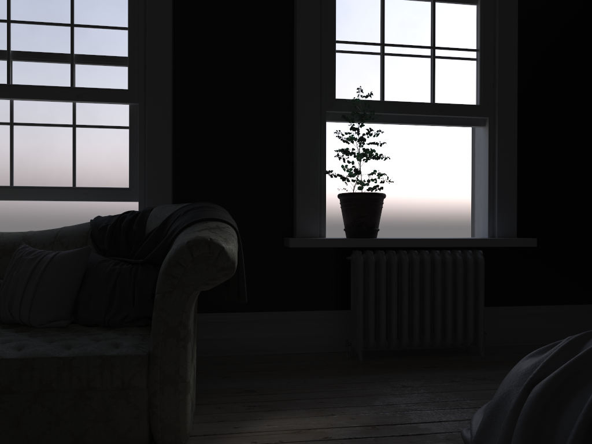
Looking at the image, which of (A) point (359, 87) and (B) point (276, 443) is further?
(A) point (359, 87)

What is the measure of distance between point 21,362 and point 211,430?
3.00 ft

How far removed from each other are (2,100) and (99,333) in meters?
2.16

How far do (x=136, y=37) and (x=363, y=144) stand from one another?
6.06 ft

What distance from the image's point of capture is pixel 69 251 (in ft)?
9.34

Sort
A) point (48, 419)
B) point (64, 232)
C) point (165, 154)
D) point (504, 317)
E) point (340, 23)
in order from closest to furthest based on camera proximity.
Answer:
point (48, 419), point (64, 232), point (165, 154), point (340, 23), point (504, 317)

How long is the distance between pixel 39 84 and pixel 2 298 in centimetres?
169

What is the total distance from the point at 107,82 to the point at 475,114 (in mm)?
2883

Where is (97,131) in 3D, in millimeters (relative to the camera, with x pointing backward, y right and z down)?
(-3802, -1473, -747)

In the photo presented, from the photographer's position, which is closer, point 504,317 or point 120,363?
point 120,363

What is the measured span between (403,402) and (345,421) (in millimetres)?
471

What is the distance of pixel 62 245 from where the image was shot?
3150 mm

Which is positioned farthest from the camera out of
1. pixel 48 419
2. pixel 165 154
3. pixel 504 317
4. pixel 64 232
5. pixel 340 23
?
pixel 504 317

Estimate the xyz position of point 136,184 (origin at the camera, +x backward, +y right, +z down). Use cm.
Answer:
(-382, -119, -35)

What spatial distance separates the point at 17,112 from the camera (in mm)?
3712

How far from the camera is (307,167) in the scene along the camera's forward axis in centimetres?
394

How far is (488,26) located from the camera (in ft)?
13.8

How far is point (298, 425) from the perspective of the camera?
8.38 ft

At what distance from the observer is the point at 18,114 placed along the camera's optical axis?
3.71 meters

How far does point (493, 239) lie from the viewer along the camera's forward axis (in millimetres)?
4021

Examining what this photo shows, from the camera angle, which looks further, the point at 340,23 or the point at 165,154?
the point at 340,23

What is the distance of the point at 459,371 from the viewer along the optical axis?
3536mm

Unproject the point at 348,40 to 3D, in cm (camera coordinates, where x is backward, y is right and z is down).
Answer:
(-404, 41, -151)
